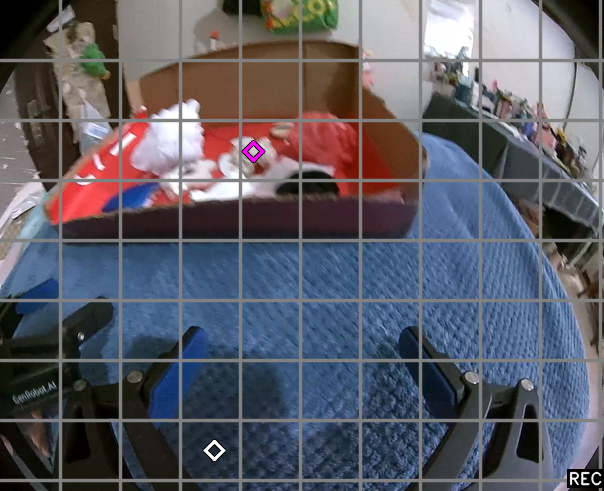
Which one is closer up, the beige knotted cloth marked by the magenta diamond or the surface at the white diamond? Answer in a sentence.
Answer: The surface at the white diamond sits closer.
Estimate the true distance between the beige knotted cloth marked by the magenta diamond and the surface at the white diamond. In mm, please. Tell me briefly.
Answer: ~212 mm
